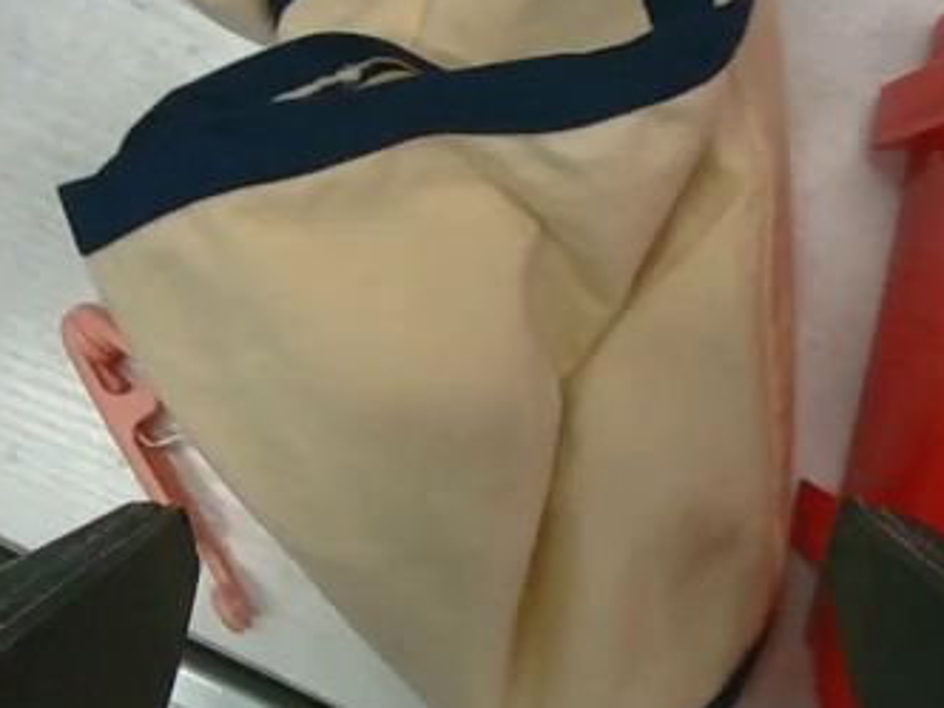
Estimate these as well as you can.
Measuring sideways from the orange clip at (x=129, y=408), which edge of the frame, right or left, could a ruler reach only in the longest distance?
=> right
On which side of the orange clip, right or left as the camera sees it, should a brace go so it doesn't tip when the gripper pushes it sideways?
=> left
